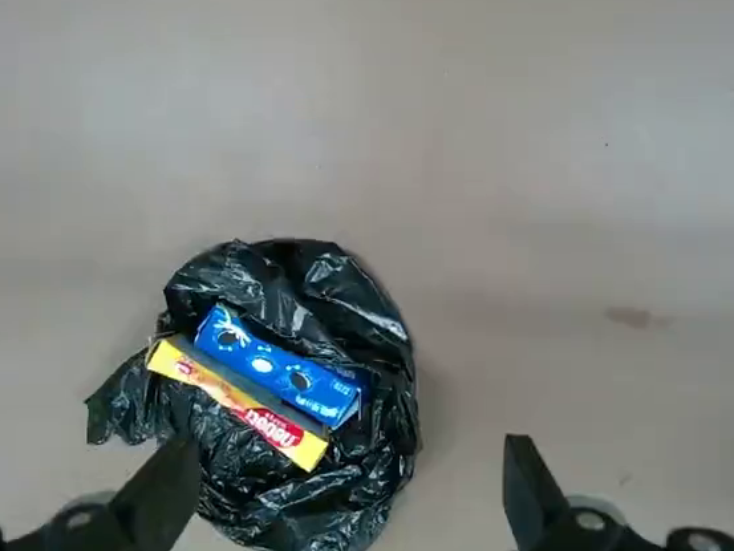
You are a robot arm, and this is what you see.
The Euclidean distance from the spot at pixel (696, 538) to the glossy black thin plastic bag near (341, 335) measures 44.3 centimetres.
The spot at pixel (506, 161) and the spot at pixel (239, 292) sit about 30.5 centimetres from each other.
The spot at pixel (304, 114) lies at a distance from the spot at pixel (603, 337) of about 41.2 centimetres.
From the lens, the spot at pixel (513, 29) is about 51.4 centimetres away.
